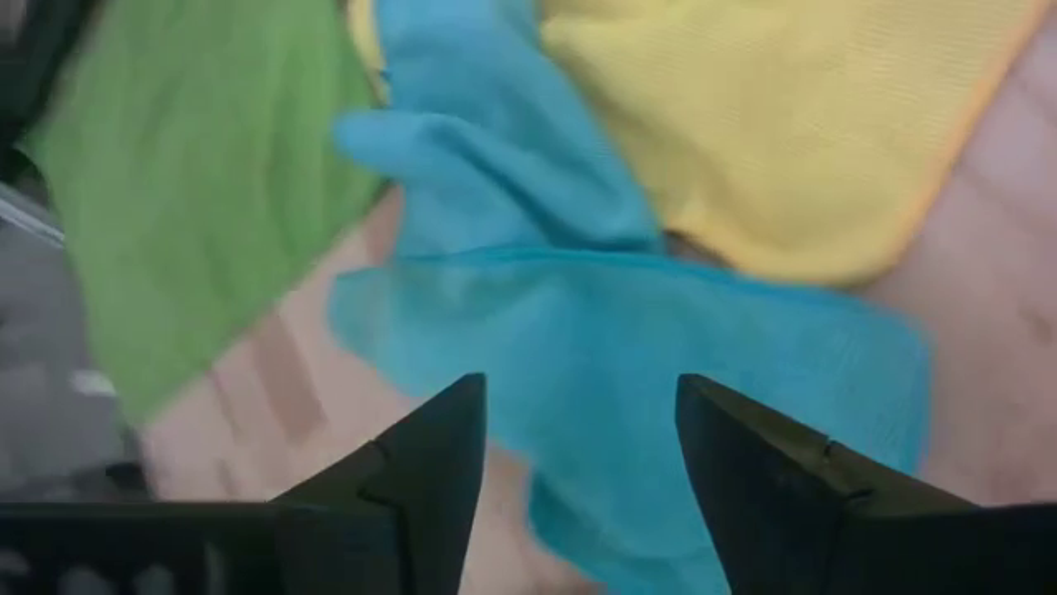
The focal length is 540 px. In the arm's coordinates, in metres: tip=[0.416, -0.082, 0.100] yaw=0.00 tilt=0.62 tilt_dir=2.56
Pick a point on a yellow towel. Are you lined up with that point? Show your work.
Yellow towel: at (786, 108)
Going straight down, the gripper lands at: (694, 347)
Gap right in the picture ≈ 0.026 m
Gap up in the picture ≈ 0.083 m
Picture right, in the arm's axes = (cos(yaw), sin(yaw)) = (cos(0.00), sin(0.00)) = (1.000, 0.000)
Picture up, in the arm's axes = (-sin(yaw), cos(yaw)) = (0.000, 1.000)
Move = gap right * picture right + gap up * picture up = 0.026 * (1.000, 0.000) + 0.083 * (0.000, 1.000) = (0.026, 0.083) m
New position = tip + move = (0.416, -0.082) + (0.026, 0.083) = (0.442, 0.001) m
Length of the move = sqrt(0.026^2 + 0.083^2) = 0.087 m
Lined up (within 0.02 m)? 0.087 >= 0.02, so no
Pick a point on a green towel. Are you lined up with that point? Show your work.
Green towel: at (207, 190)
Going straight down, the gripper lands at: (694, 347)
Gap right in the picture ≈ -0.330 m
Gap up in the picture ≈ 0.084 m
Picture right, in the arm's axes = (cos(yaw), sin(yaw)) = (cos(0.00), sin(0.00)) = (1.000, 0.000)
Picture up, in the arm's axes = (-sin(yaw), cos(yaw)) = (0.000, 1.000)
Move = gap right * picture right + gap up * picture up = -0.330 * (1.000, 0.000) + 0.084 * (0.000, 1.000) = (-0.330, 0.084) m
New position = tip + move = (0.416, -0.082) + (-0.330, 0.084) = (0.086, 0.002) m
Length of the move = sqrt((-0.330)^2 + 0.084^2) = 0.341 m
Lined up (within 0.02 m)? 0.341 >= 0.02, so no
